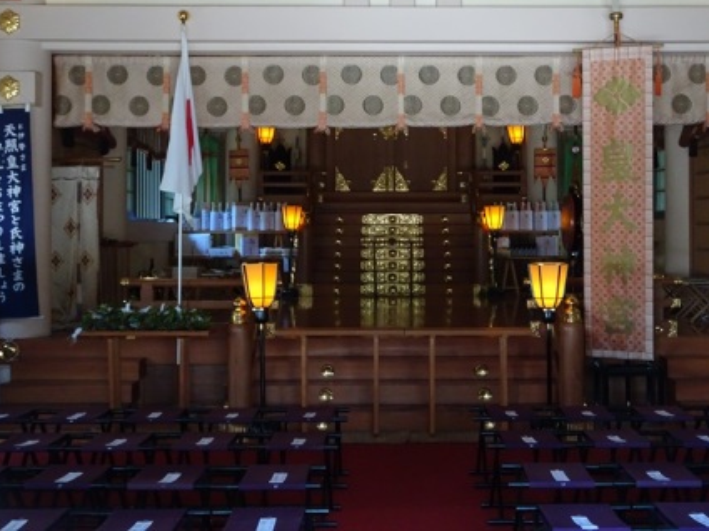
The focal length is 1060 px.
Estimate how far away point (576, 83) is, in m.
8.113
